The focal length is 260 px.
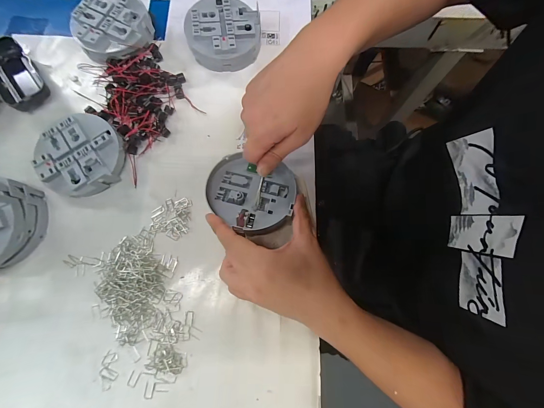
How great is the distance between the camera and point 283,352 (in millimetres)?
280

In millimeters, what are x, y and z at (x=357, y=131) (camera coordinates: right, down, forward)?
(356, -300, 1062)

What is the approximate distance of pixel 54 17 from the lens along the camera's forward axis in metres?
0.390

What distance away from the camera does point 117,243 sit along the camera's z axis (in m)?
0.307

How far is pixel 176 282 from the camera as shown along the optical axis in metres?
0.300

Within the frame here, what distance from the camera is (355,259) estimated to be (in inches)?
15.23

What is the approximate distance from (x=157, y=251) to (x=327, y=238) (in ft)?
0.803

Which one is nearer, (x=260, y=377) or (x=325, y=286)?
(x=325, y=286)

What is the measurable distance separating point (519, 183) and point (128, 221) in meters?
0.401

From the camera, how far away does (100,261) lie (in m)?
0.301

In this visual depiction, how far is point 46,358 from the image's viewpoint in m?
0.277

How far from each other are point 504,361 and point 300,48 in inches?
12.65

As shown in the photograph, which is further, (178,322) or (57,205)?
(57,205)

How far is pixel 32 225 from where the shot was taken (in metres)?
0.293

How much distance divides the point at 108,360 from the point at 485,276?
0.386 metres

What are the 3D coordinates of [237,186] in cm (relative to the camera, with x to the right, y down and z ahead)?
(-4.2, -2.2, 31.0)

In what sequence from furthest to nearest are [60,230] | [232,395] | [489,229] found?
[60,230] → [232,395] → [489,229]

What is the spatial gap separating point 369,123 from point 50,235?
1066 mm

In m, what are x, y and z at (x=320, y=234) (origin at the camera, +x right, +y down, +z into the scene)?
(0.077, 0.048, 0.404)

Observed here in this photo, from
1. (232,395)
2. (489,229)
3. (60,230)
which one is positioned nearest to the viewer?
(489,229)

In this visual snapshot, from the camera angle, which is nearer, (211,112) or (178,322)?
(178,322)

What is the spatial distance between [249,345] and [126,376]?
133 mm

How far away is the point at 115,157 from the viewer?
0.314 metres
